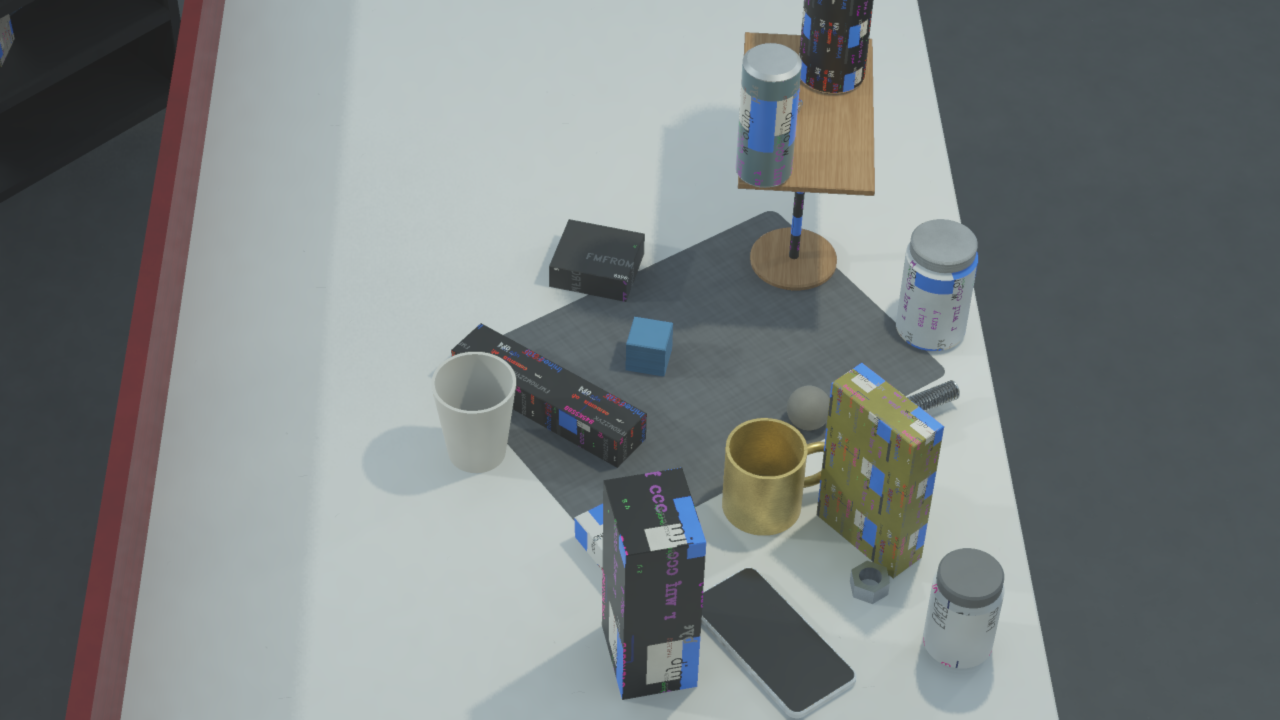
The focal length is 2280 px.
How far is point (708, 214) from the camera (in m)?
2.395
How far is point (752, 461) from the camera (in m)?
2.125
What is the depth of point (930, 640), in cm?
198.6
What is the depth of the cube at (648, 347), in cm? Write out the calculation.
True span ≈ 5.2 cm
Edges: (644, 372), (653, 320)
Span in pixels = √((653 - 644)² + (372 - 320)²) = 53 px
Depth = focal length × true span / span in pixels = 2280 × 5.2 / 53 = 223.7 cm
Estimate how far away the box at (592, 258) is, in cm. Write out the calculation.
True span ≈ 8.7 cm
Edges: (555, 251), (638, 268)
Span in pixels = √((638 - 555)² + (268 - 251)²) = 85 px
Depth = focal length × true span / span in pixels = 2280 × 8.7 / 85 = 233.4 cm
